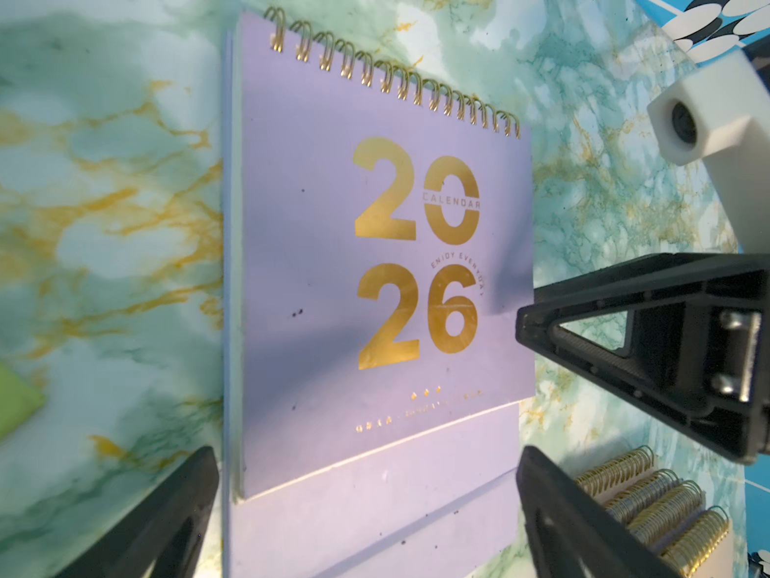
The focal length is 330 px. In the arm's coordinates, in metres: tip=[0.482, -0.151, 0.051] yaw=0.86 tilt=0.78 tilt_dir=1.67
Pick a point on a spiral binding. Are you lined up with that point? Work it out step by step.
Spiral binding: at (687, 552)
Spot straight below the gripper: (323, 436)
Offset right in the image ≈ 0.225 m
Offset up in the image ≈ -0.100 m
Image right, in the arm's axes = (cos(yaw), sin(yaw)) = (cos(0.86), sin(0.86)) = (0.652, 0.758)
Image up, in the arm's axes = (-sin(yaw), cos(yaw)) = (-0.758, 0.652)
Move = offset right × image right + offset up × image up = 0.225 × (0.652, 0.758) + (-0.100) × (-0.758, 0.652) = (0.223, 0.105) m
New position = tip + move = (0.482, -0.151) + (0.223, 0.105) = (0.705, -0.046) m
Length of the move = √(0.223² + 0.105²) = 0.246 m
Lined up (within 0.02 m)? 0.246 ≥ 0.02, so no
